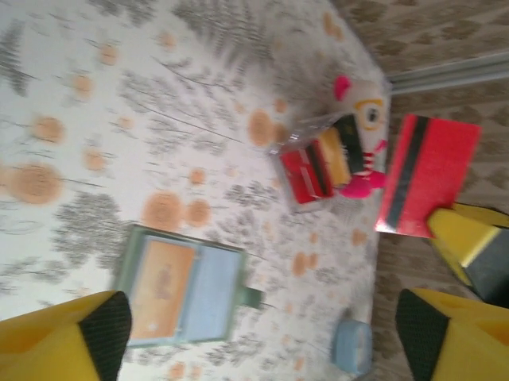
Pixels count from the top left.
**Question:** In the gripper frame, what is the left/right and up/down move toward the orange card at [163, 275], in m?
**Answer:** Left 0.090m and down 0.126m

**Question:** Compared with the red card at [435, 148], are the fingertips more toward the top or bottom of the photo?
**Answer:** Bottom

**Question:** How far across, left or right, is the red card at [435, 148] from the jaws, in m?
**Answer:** Right 0.120m

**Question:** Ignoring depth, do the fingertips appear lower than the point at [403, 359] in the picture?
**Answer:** No

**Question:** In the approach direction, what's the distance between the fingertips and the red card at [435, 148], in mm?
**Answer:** 134mm

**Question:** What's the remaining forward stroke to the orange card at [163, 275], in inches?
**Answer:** 6.1in

